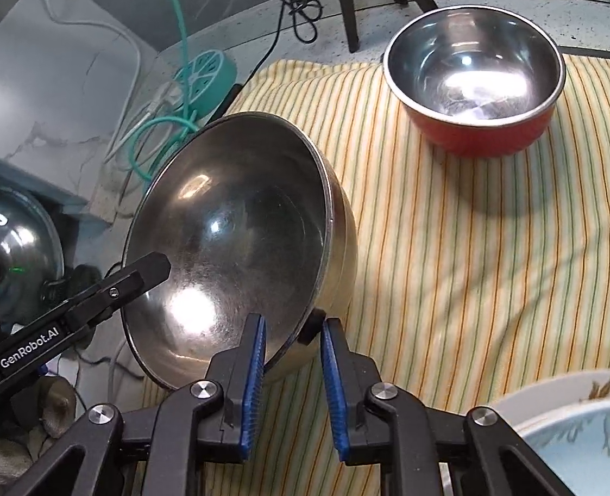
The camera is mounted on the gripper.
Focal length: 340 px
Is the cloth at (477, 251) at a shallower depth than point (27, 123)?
yes
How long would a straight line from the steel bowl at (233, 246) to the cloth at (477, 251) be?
5 inches
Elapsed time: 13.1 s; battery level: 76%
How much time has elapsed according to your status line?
13.1 seconds
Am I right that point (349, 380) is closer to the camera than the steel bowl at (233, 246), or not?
yes
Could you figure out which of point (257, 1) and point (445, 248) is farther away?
point (257, 1)
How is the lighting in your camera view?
The scene is well lit, with bright reflections on the shiny metal surfaces.
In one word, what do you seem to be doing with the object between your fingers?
Holding
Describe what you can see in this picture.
A black gripper with blue-lined fingers holds the rim of a tilted metal bowl above a striped cloth, with a red-sided metal bowl and part of a patterned dish nearby.
